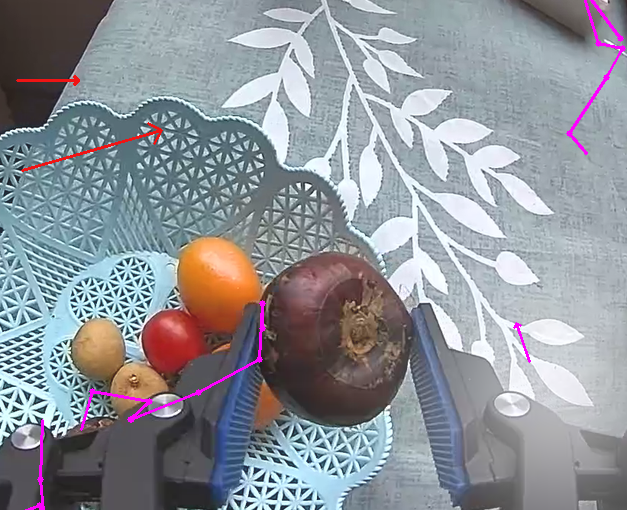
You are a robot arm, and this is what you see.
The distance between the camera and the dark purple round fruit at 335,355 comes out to 10 cm.
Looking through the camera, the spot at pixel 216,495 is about 7 cm away.
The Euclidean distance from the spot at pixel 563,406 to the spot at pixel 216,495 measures 23 cm.
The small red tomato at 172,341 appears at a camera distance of 20 cm.
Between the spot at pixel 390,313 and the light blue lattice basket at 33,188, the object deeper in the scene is the light blue lattice basket at 33,188.
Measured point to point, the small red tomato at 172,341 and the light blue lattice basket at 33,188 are 10 cm apart.
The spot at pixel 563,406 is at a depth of 23 cm.
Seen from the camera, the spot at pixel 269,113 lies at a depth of 26 cm.
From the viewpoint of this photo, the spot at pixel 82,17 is 73 cm away.
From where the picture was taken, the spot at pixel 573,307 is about 25 cm away.
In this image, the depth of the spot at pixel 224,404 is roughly 8 cm.
